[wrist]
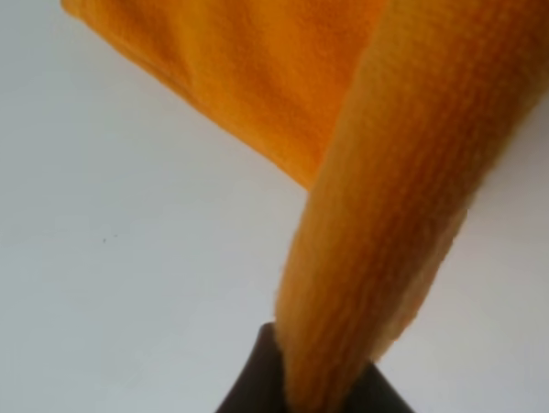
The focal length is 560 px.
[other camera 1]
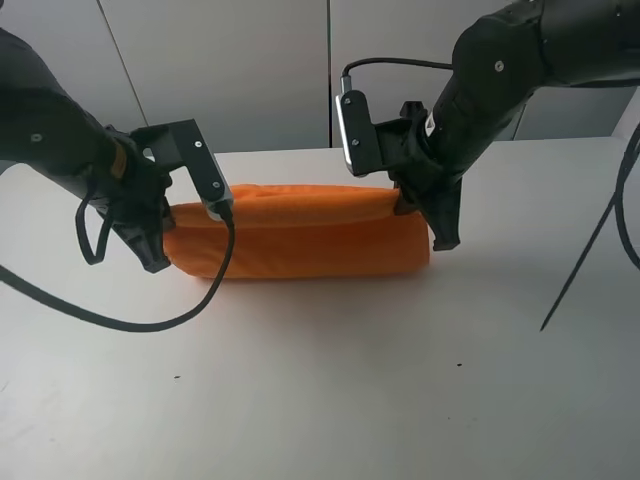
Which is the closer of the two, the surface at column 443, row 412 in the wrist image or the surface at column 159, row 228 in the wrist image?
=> the surface at column 443, row 412 in the wrist image
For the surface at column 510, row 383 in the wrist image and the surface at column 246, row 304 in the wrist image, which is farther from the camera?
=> the surface at column 246, row 304 in the wrist image
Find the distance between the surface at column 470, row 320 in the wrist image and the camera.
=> ~21.7 cm
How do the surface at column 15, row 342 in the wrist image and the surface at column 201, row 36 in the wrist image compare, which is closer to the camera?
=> the surface at column 201, row 36 in the wrist image
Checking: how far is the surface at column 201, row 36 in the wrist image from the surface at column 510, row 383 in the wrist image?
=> ~17.8 cm
